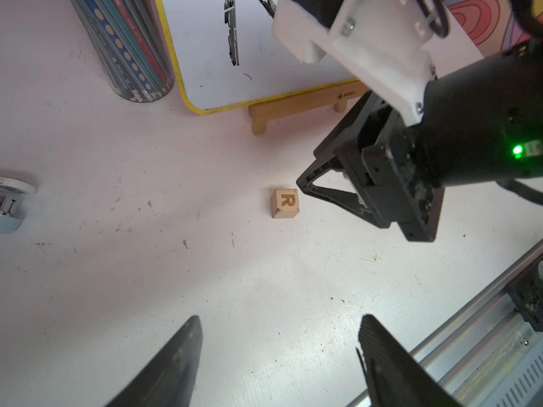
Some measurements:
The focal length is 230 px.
Camera distance of the spot at pixel (x=133, y=62)?
26.5 cm
The spot at pixel (x=422, y=57) further away than the spot at pixel (x=226, y=241)? True or false?
false
Tell me how far it is between the spot at pixel (x=133, y=62) and the spot at pixel (x=156, y=107).
6.0 cm
what depth is the spot at pixel (x=216, y=323) at
25.7 cm
Would the spot at pixel (x=448, y=344) be more than 19 cm from the camera in this shot? True or false?
true
